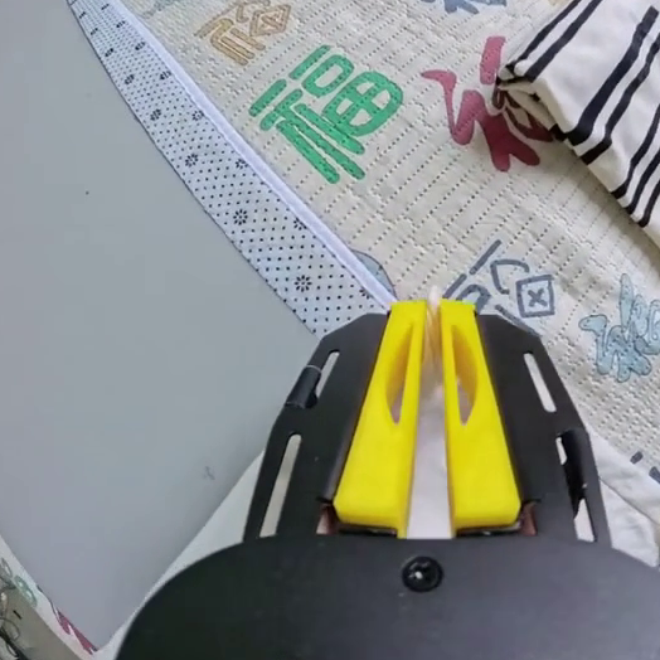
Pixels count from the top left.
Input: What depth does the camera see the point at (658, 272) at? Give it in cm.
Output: 19.5 centimeters
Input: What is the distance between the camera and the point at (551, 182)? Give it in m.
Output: 0.204 meters
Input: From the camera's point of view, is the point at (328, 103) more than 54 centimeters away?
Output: nope
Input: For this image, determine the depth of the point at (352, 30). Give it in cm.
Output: 22.4 centimeters
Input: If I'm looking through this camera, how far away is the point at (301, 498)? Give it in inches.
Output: 2.7 inches
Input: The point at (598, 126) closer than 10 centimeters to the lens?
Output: nope
